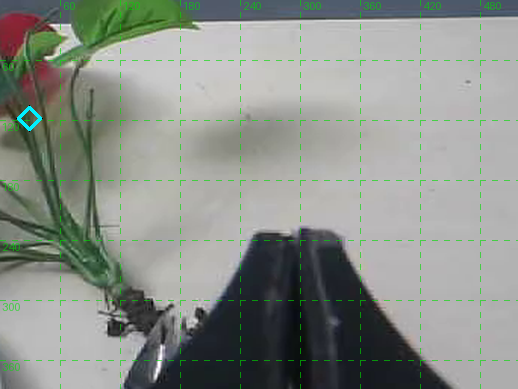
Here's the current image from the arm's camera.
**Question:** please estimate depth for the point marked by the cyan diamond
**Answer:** about 48.8 cm

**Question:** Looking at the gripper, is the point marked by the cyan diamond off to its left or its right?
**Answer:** left

